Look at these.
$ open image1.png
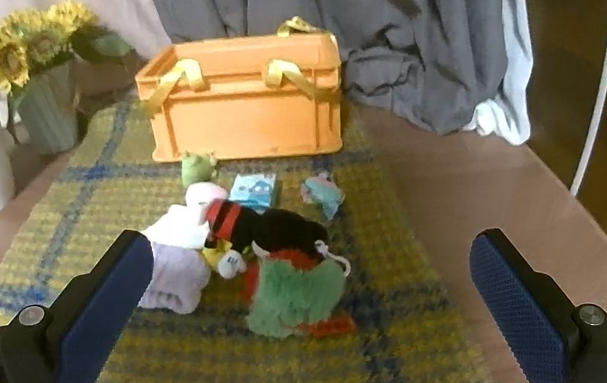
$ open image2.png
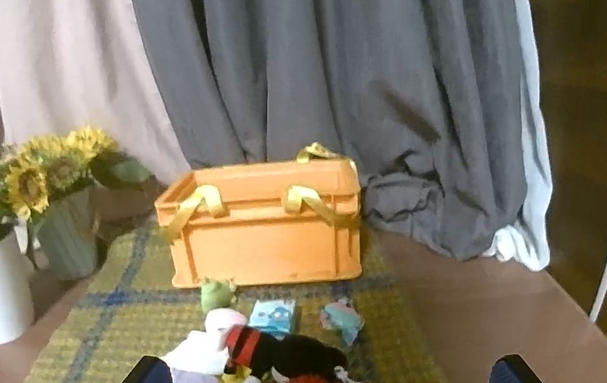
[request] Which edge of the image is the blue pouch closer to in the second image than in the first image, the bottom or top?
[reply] bottom
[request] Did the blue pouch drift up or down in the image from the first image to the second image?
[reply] down
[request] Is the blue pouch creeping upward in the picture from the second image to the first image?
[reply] yes
